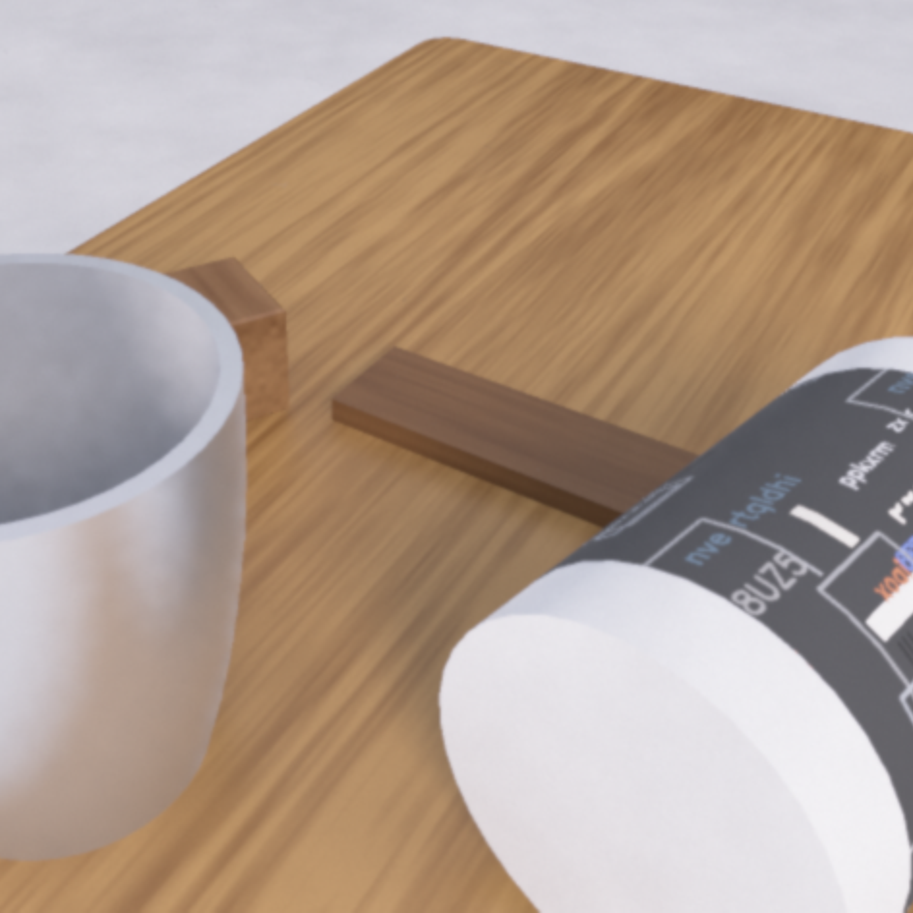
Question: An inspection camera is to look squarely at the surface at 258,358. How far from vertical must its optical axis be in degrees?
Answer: 90°

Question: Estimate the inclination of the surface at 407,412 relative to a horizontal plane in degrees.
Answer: 0°

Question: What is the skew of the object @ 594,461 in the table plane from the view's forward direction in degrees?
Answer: 62°

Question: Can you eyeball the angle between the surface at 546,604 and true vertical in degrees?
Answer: 55°

